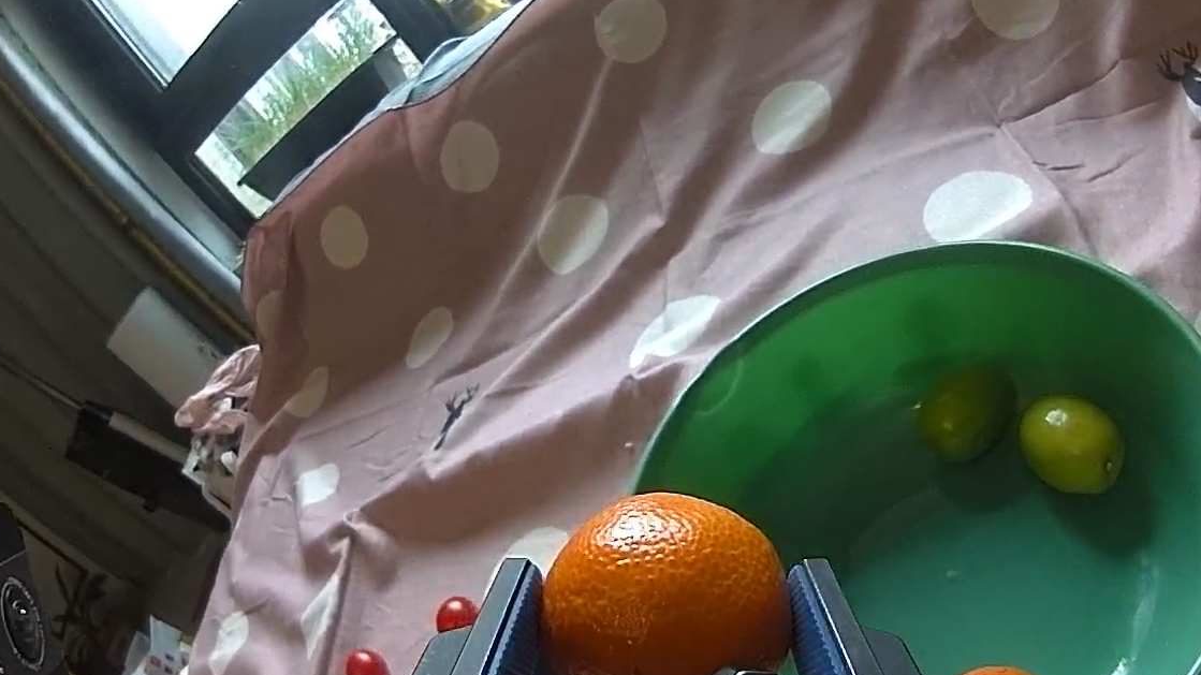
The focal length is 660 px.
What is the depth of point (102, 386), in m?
1.164
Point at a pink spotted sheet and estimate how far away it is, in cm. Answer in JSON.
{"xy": [928, 34], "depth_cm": 40.4}
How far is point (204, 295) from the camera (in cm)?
112.0
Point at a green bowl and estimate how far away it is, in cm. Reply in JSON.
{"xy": [1143, 597], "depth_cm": 17.8}
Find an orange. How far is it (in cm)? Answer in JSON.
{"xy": [667, 587], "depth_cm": 10.2}
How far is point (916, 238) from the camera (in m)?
0.354
